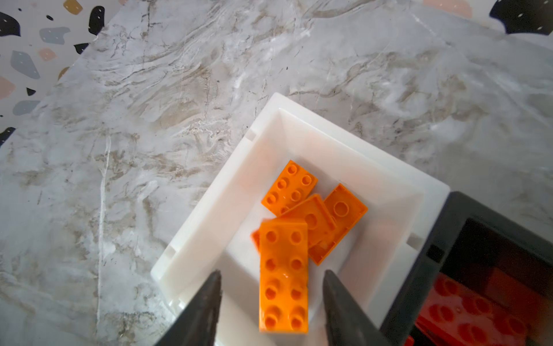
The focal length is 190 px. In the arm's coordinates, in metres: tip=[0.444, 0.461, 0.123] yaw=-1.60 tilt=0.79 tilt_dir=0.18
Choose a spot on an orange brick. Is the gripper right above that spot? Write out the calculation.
Orange brick: at (310, 210)
Where the gripper would land: (284, 266)
Error right in the image ≈ 0.020 m
Error up in the image ≈ 0.039 m
Image right, in the arm's axes = (cos(yaw), sin(yaw)) = (cos(-1.60), sin(-1.60)) = (-0.029, -1.000)
Image up, in the arm's axes = (-sin(yaw), cos(yaw)) = (1.000, -0.029)
Move = error right × image right + error up × image up = 0.020 × (-0.029, -1.000) + 0.039 × (1.000, -0.029) = (0.038, -0.021) m
New position = tip + move = (0.444, 0.461) + (0.038, -0.021) = (0.482, 0.440) m
Length of the move = √(0.038² + (-0.021)²) = 0.043 m
Lined up (within 0.02 m)? 0.043 ≥ 0.02, so no
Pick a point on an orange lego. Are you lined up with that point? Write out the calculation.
Orange lego: at (283, 234)
Where the gripper would land: (284, 266)
Error right in the image ≈ -0.001 m
Error up in the image ≈ 0.021 m
Image right, in the arm's axes = (cos(yaw), sin(yaw)) = (cos(-1.60), sin(-1.60)) = (-0.029, -1.000)
Image up, in the arm's axes = (-sin(yaw), cos(yaw)) = (1.000, -0.029)
Move = error right × image right + error up × image up = -0.001 × (-0.029, -1.000) + 0.021 × (1.000, -0.029) = (0.021, 0.000) m
New position = tip + move = (0.444, 0.461) + (0.021, 0.000) = (0.465, 0.461) m
Length of the move = √(0.021² + 0.000²) = 0.021 m
Lined up (within 0.02 m)? 0.021 ≥ 0.02, so no
